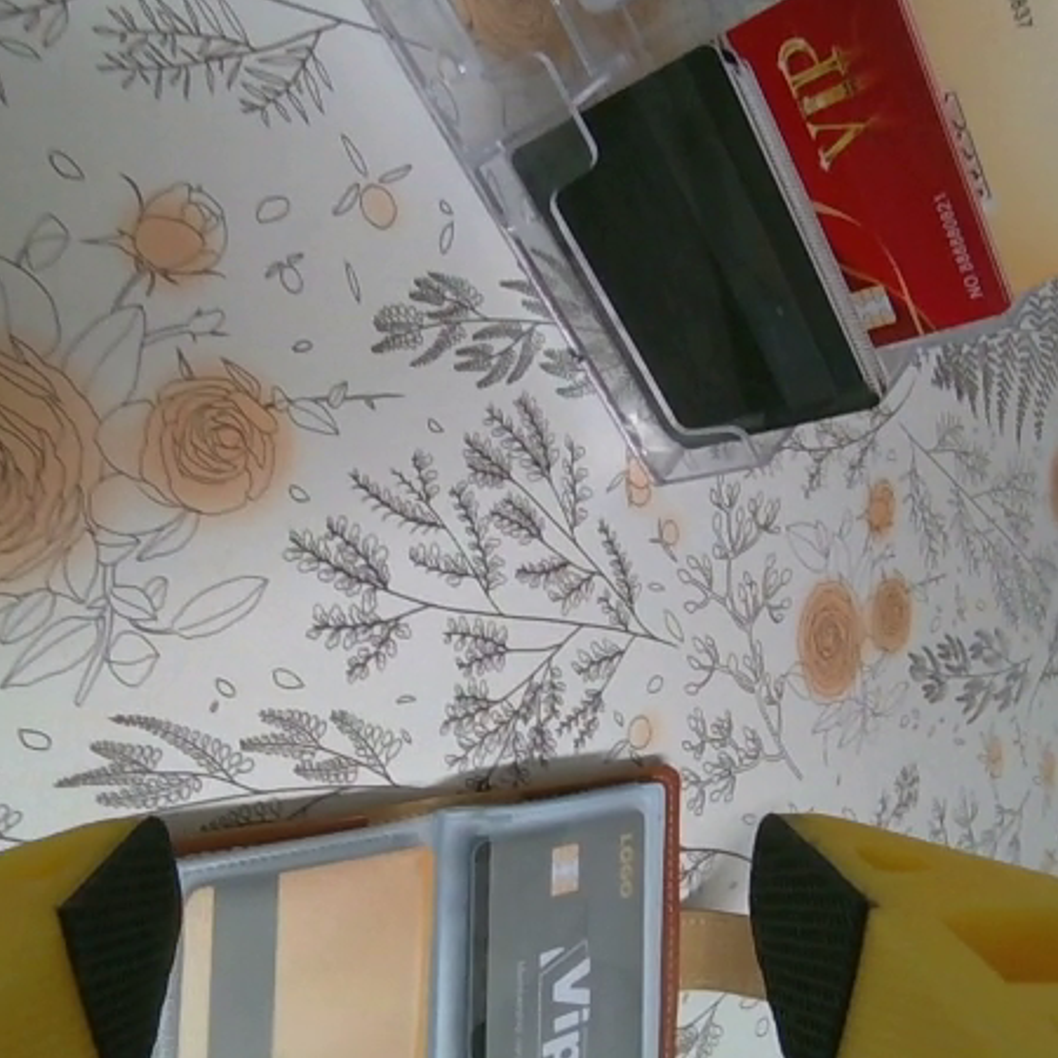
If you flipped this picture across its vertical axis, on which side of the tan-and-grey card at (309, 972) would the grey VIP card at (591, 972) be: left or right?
Left.
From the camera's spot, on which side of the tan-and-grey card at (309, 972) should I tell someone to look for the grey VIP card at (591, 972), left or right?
Right.
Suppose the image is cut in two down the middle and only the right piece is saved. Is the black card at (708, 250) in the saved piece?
Yes.
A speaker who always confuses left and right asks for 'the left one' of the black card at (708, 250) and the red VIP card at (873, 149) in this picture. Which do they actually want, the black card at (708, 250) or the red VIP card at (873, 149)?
The red VIP card.
